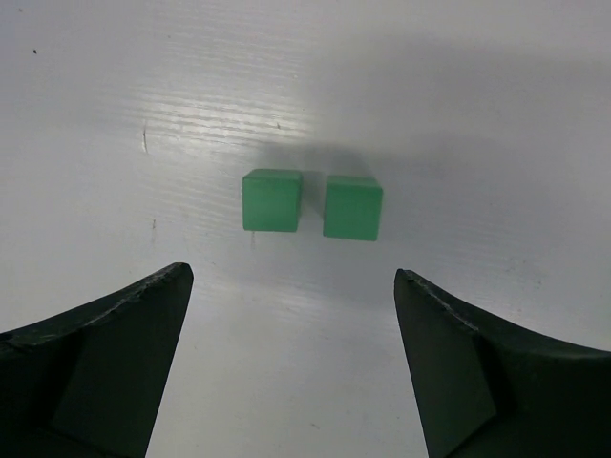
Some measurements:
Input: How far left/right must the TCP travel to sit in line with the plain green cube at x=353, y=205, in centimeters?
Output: That's 3.1 cm right.
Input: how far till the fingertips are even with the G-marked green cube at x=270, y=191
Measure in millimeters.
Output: Close to 60 mm.
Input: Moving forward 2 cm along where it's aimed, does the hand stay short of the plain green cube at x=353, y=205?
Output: Yep.
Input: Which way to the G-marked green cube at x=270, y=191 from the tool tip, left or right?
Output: I'm going with left.
